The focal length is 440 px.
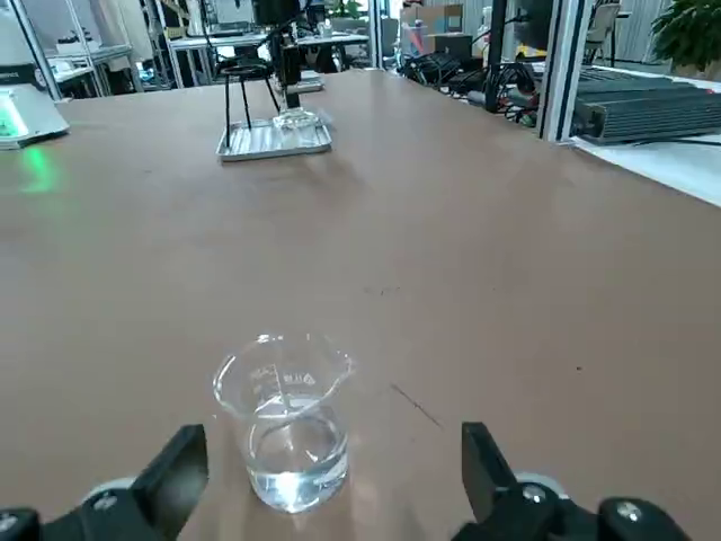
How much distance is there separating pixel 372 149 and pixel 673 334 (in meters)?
0.550

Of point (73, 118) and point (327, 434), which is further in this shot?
point (73, 118)

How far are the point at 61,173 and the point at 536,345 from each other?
810 mm

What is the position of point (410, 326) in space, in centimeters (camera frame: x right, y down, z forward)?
(3.7, 4.1, 33.3)

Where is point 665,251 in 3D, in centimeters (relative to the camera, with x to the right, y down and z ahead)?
(28.5, -1.9, 40.6)

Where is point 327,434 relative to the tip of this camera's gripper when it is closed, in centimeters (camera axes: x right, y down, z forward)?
(-1.1, 3.8, 9.3)

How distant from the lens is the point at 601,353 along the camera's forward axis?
29.7cm

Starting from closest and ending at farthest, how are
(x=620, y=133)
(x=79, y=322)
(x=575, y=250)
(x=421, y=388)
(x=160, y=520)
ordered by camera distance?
1. (x=160, y=520)
2. (x=421, y=388)
3. (x=79, y=322)
4. (x=575, y=250)
5. (x=620, y=133)

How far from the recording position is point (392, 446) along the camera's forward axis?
0.243 metres

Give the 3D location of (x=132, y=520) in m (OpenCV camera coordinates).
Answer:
(-0.047, 0.051, 0.088)

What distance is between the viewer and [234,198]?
58.6cm

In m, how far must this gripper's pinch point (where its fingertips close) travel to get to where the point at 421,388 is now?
0.133

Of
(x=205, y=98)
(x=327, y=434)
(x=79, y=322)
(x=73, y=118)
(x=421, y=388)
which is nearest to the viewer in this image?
(x=327, y=434)

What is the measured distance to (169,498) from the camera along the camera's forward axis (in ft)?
0.367

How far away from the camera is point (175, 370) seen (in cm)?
30.5

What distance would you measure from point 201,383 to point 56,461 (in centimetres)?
8.6

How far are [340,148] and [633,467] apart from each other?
2.157 ft

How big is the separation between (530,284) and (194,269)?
12.30 inches

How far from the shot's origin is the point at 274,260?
0.432 m

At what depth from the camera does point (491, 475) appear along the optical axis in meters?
0.106

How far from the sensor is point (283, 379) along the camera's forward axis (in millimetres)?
288

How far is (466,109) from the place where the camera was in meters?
0.987

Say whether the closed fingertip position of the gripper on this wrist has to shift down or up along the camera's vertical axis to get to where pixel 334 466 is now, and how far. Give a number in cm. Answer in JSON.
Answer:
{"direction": "down", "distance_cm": 4.5}

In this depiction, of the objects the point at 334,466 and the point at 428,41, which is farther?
the point at 428,41

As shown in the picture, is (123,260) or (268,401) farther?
(123,260)

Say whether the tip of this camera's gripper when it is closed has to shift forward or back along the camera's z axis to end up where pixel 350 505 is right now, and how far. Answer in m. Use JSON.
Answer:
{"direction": "forward", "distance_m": 0.059}

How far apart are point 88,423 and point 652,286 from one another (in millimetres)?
428
